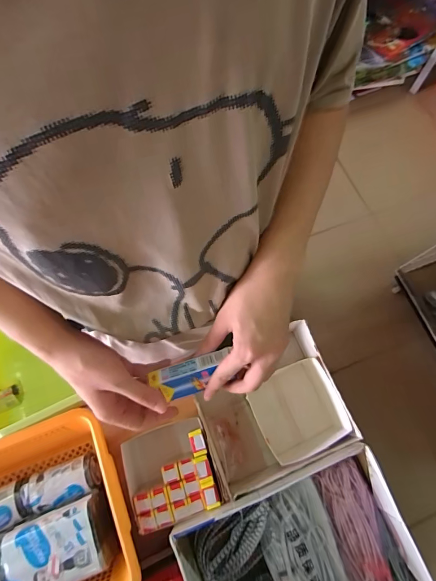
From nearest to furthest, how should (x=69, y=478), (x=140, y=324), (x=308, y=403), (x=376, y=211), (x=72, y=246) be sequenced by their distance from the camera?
(x=72, y=246) < (x=140, y=324) < (x=69, y=478) < (x=308, y=403) < (x=376, y=211)

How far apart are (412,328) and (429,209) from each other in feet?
2.336

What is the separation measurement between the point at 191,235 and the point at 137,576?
516 millimetres

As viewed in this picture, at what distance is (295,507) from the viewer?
0.612 m

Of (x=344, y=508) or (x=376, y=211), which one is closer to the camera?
(x=344, y=508)

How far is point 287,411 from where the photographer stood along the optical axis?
703mm

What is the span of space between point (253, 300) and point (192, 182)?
15.6 centimetres

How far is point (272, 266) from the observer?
1.231 feet

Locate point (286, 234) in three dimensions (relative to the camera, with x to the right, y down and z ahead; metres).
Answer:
(0.073, -0.060, 0.373)

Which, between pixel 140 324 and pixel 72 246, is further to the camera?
pixel 140 324

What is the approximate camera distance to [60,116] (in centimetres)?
18.9

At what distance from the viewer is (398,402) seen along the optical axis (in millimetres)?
1660

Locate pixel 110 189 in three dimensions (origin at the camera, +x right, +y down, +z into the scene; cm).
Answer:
(-7.3, -6.9, 23.8)

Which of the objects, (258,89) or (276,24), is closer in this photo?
(276,24)

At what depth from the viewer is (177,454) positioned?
2.171 feet

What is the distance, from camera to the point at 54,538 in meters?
0.513

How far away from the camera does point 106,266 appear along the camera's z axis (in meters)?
0.306

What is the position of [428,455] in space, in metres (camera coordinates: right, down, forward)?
(0.921, 0.723, 1.510)

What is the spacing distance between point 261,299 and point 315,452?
0.358m

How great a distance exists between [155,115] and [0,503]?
0.673m

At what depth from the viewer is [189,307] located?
0.395 meters

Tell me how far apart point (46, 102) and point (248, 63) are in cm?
11.9

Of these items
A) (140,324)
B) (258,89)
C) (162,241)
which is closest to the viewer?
(258,89)
